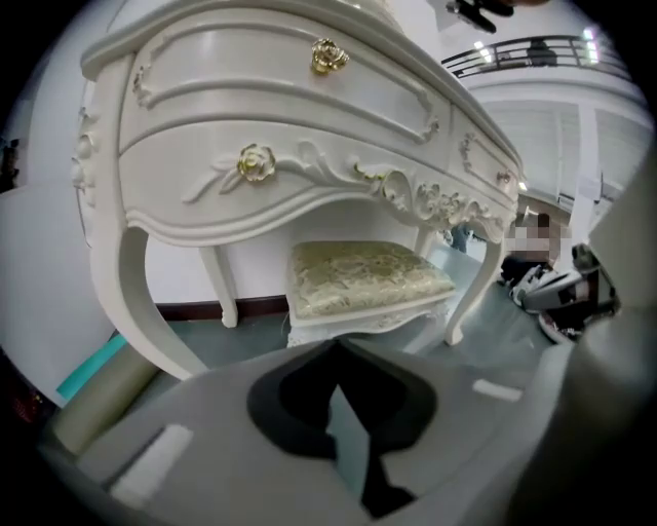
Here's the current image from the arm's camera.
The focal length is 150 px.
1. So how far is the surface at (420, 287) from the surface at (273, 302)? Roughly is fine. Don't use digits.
twenty-three inches
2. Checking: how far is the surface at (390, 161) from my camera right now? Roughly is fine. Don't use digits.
five inches
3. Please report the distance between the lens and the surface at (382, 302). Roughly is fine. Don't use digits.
nine inches
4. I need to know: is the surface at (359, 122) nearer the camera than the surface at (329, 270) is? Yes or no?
yes
